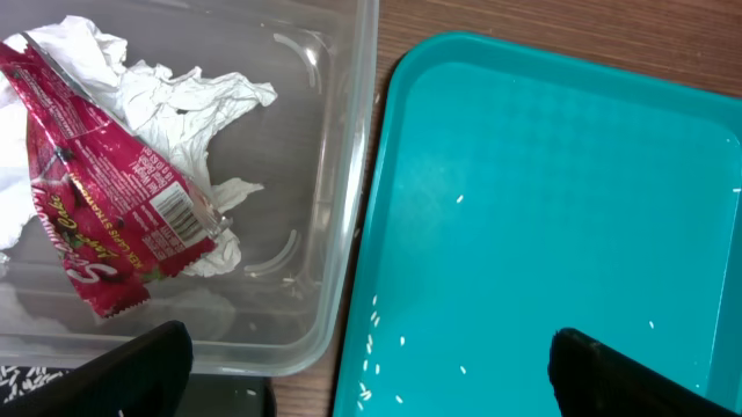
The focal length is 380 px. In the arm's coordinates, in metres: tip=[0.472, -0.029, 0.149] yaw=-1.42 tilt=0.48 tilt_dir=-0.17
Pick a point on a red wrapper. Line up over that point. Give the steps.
Red wrapper: at (104, 209)
Where the gripper would land: (347, 297)
Error right in the picture: about -0.112 m
Error up in the picture: about 0.032 m
Picture right, in the arm's axes = (cos(yaw), sin(yaw)) = (cos(-1.42), sin(-1.42)) = (0.150, -0.989)
Picture up, in the arm's axes = (-sin(yaw), cos(yaw)) = (0.989, 0.150)
Move = error right * picture right + error up * picture up = -0.112 * (0.150, -0.989) + 0.032 * (0.989, 0.150) = (0.015, 0.116) m
Target = tip + move = (0.472, -0.029) + (0.015, 0.116) = (0.487, 0.087) m
Length of the move = sqrt(0.015^2 + 0.116^2) = 0.117 m
Lined up already (within 0.02 m)? 0.117 >= 0.02, so no
